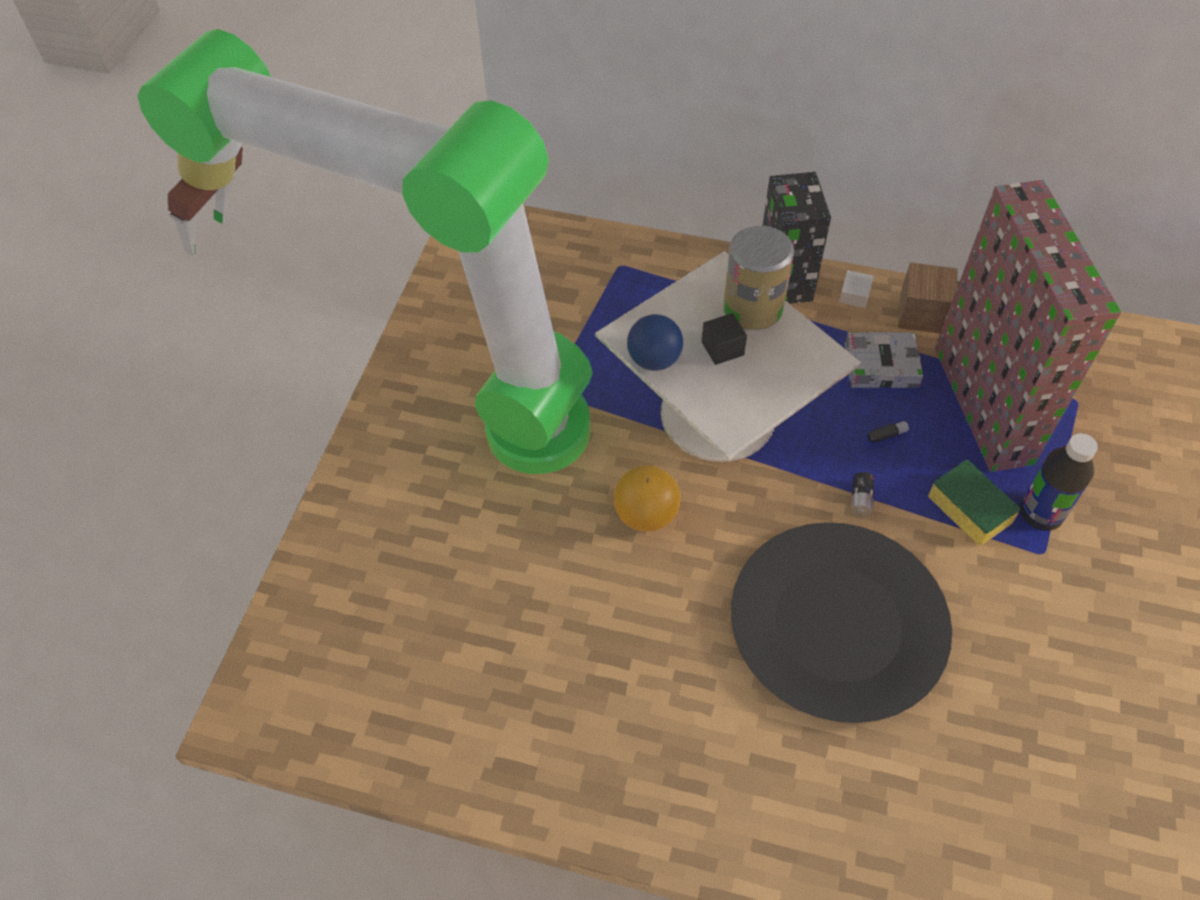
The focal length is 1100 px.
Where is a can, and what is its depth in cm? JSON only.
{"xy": [758, 276], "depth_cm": 125.7}
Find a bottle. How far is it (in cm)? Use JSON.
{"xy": [1059, 483], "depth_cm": 125.8}
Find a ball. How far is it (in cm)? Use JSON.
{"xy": [655, 342], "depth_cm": 125.5}
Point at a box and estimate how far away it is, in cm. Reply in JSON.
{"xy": [1023, 324], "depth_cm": 124.1}
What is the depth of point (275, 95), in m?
1.17
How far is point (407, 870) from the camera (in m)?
1.78
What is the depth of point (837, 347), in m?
1.32
